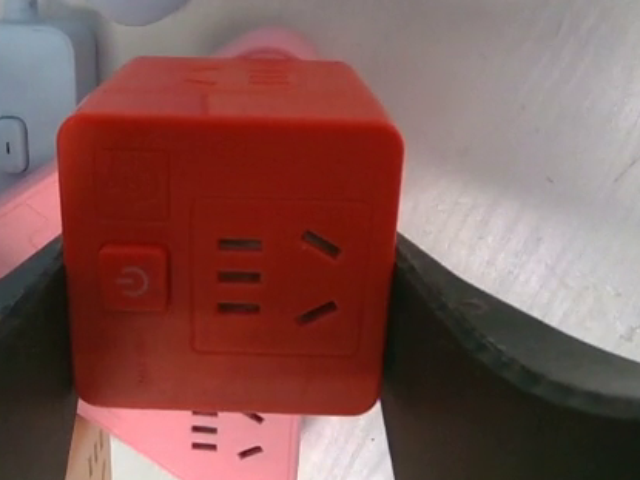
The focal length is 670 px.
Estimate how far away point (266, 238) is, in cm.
11.4
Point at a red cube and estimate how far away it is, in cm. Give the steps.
Pixel: (230, 232)
Endpoints: (62, 228), (395, 240)
Span in the image = √((395 - 62)² + (240 - 228)²) = 333 px
Real span ≈ 5.7 cm
Distance = focal length · real span / span in the image = 670 · 5.7 / 333 = 11.5 cm
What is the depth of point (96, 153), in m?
0.111
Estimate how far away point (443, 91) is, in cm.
18.1
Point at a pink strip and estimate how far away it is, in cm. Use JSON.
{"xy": [244, 463], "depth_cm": 20.0}
